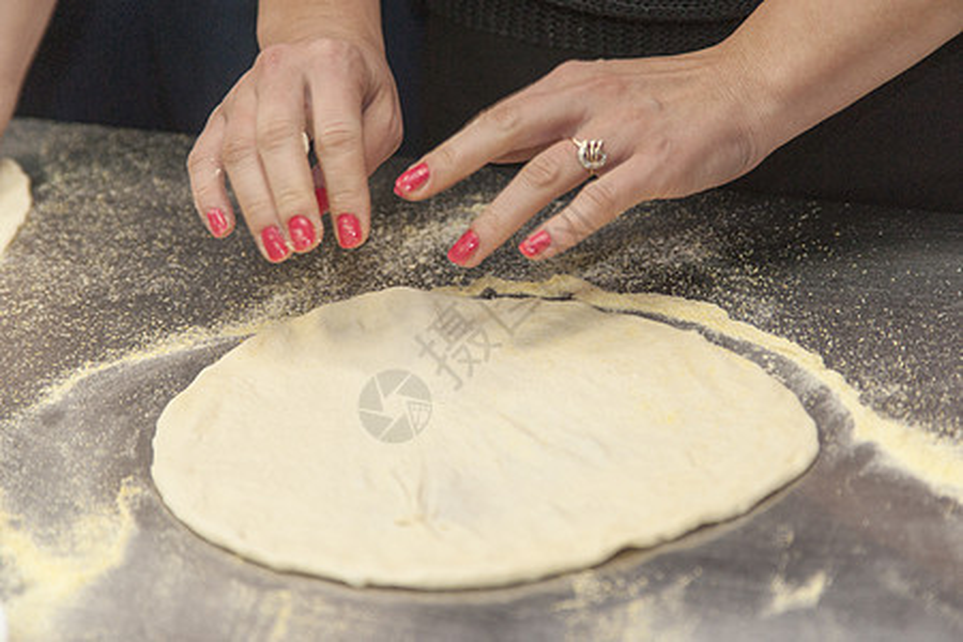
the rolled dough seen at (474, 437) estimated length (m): 0.280
